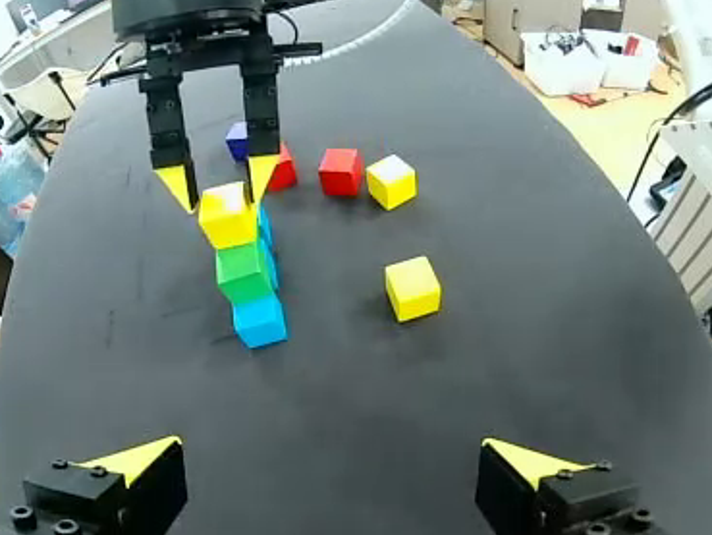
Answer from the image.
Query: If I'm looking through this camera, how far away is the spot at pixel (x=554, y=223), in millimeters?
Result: Close to 325 millimeters.
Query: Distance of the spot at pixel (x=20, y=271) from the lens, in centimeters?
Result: Estimated at 37.6 centimeters.
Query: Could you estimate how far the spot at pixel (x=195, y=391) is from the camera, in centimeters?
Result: 27.3 centimeters from the camera.
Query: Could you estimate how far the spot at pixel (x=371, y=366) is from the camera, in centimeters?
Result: Roughly 27.2 centimeters from the viewpoint.
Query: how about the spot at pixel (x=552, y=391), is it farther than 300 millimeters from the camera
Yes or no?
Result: No.
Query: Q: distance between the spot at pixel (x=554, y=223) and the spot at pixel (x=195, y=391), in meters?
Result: I'd say 0.324 meters.
